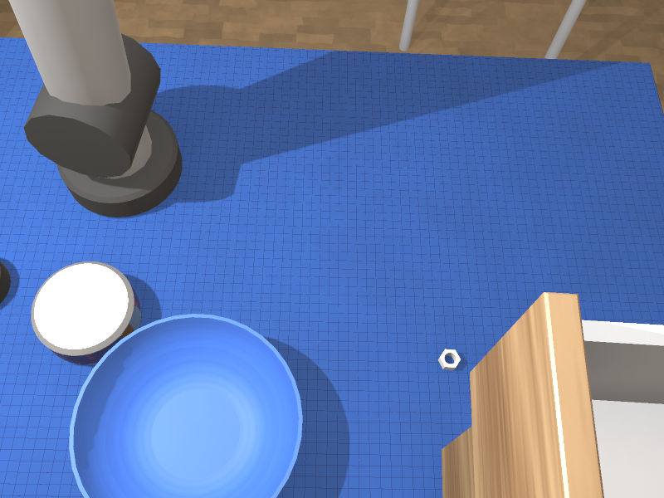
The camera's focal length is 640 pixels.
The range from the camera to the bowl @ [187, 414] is 21.0 in.
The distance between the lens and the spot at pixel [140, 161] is 23.3 in.
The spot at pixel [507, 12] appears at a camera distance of 74.8 in.
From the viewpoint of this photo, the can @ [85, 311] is 21.1 in away.
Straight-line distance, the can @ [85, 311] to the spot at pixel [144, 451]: 5.0 in.
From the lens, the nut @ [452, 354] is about 22.3 in away.
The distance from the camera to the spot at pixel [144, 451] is 20.4 in.
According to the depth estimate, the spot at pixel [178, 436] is 20.7 in from the camera.
